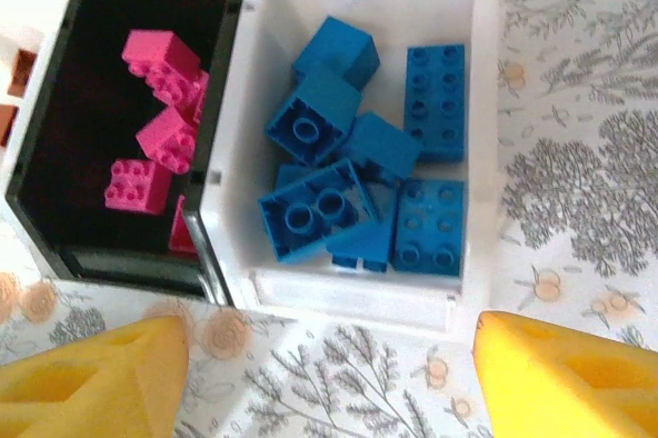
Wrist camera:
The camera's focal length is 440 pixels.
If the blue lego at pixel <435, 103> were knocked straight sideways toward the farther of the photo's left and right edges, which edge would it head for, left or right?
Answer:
left
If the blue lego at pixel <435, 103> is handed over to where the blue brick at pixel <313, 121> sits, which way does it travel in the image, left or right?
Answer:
left
